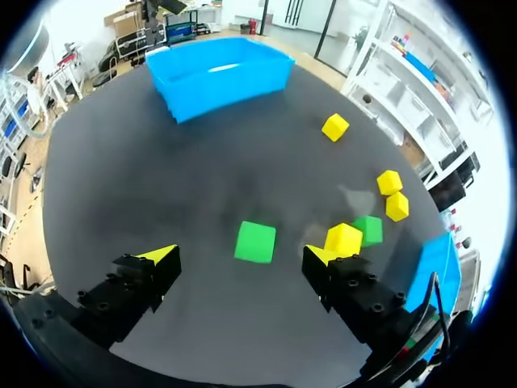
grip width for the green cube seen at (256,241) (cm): 3.0
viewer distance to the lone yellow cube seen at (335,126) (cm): 21.8
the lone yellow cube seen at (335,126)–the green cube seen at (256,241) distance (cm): 20.2
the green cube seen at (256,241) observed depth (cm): 12.9
